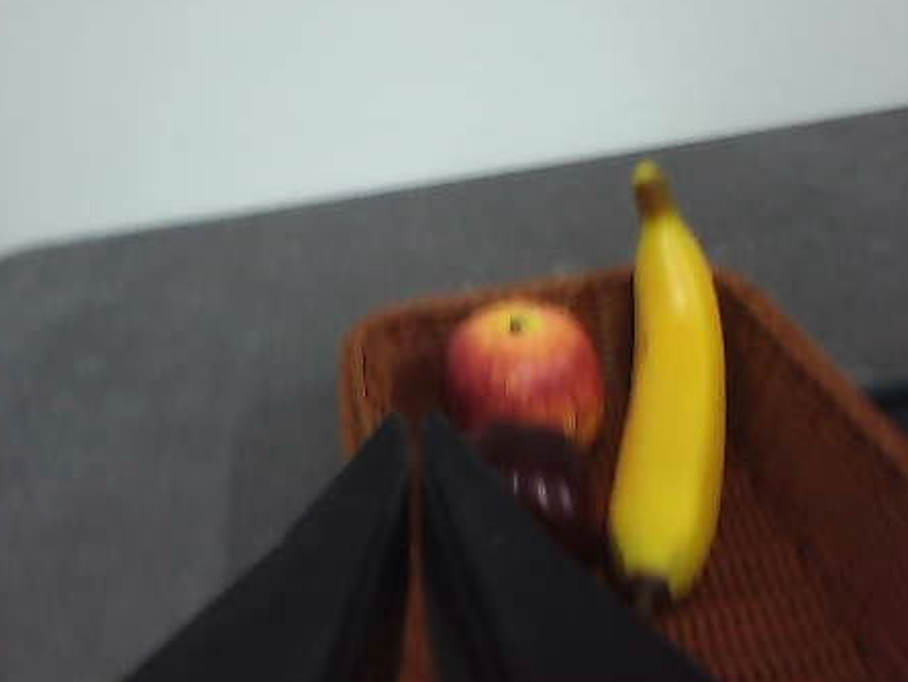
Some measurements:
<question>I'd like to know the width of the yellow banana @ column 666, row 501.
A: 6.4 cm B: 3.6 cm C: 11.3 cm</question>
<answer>B</answer>
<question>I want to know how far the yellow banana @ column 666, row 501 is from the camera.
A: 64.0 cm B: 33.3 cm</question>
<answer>B</answer>
